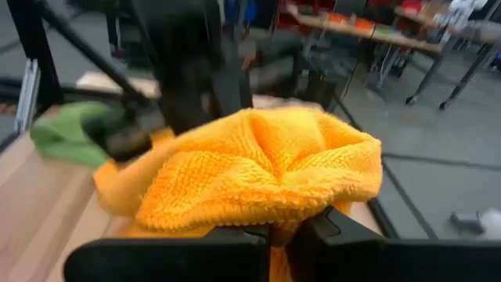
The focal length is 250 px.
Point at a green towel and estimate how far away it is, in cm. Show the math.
Position in the image: (61, 141)
Edge pixels: (68, 160), (70, 103)
Size in the image = √((70 − 68)² + (160 − 103)²) = 57 px
True size ≈ 11.6 cm
Depth = focal length × true size ÷ size in the image = 250 × 11.6 ÷ 57 = 50.9 cm
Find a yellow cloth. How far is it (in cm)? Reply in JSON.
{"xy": [268, 164], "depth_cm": 8.9}
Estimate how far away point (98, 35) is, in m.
2.751
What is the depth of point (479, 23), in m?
2.808
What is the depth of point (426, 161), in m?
2.300
